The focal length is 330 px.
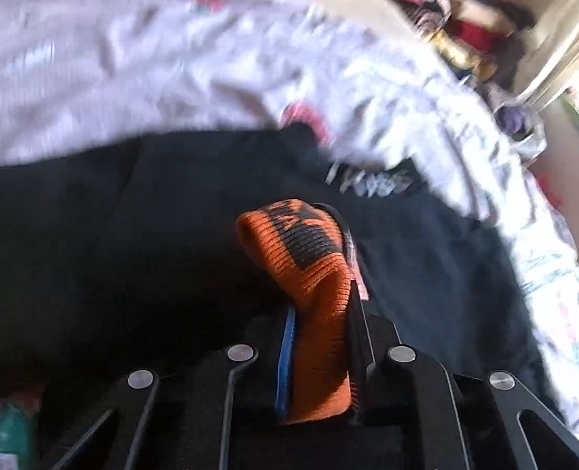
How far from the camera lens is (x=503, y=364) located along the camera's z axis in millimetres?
225

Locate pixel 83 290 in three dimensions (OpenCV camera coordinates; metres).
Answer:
(-0.098, 0.028, 0.130)

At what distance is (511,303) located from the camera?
0.880 feet

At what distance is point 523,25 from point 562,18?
0.968ft

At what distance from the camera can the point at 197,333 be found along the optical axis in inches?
5.90

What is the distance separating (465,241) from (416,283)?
9.7 cm

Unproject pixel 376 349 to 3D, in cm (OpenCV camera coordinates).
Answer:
(2.4, 3.2, 8.4)

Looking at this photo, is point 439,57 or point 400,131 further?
point 439,57

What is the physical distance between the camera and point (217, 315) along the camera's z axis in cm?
15.8

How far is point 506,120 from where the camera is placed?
3.938ft

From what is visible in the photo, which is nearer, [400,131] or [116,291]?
[116,291]

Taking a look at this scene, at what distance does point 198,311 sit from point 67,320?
66mm

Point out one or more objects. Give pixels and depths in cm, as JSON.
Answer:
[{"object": "black garment", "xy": [56, 258], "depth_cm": 13.2}, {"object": "pink bedspread", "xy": [109, 78], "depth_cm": 21.9}, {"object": "orange ribbed cuff", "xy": [315, 289], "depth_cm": 11.3}]

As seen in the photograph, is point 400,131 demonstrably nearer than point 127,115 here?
No

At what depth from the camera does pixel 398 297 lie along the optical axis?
220 mm

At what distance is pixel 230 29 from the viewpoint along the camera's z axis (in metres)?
0.34

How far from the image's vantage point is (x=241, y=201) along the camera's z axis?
19.9cm

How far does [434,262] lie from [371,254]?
2.73 inches
